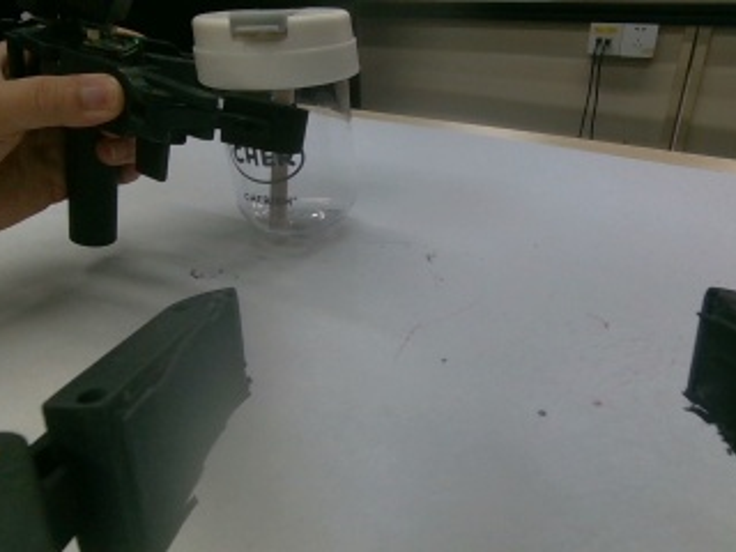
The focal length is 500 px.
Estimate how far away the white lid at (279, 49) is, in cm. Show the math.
Physical size ≈ 7.8 cm
Opposite edges: (194, 49), (355, 49)
Size in the image = 355 - 194 = 161 px
Depth = focal length · physical size / size in the image = 500 · 7.8 / 161 = 24.2 cm
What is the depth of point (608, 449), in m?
0.169
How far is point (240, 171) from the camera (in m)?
0.275
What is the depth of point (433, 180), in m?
0.383
